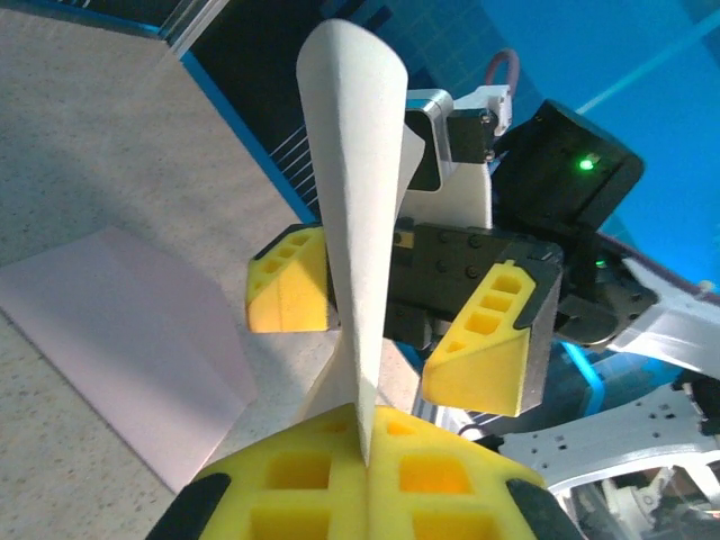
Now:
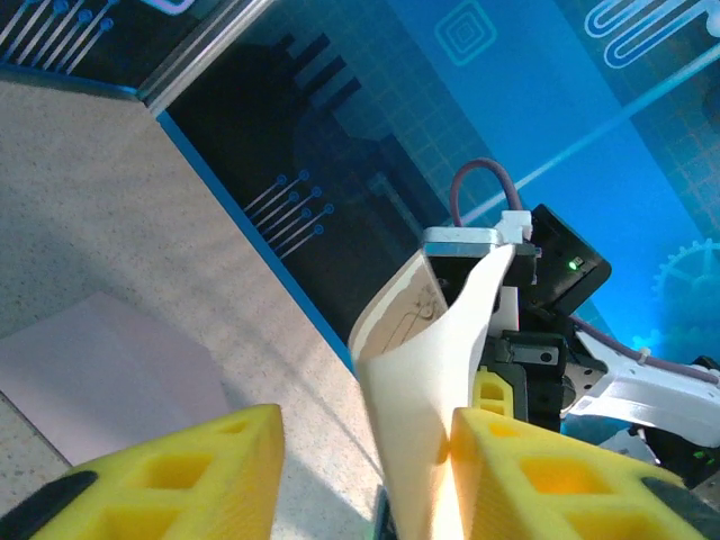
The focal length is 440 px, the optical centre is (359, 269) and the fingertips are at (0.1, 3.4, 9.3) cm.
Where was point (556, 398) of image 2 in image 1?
[590, 323]
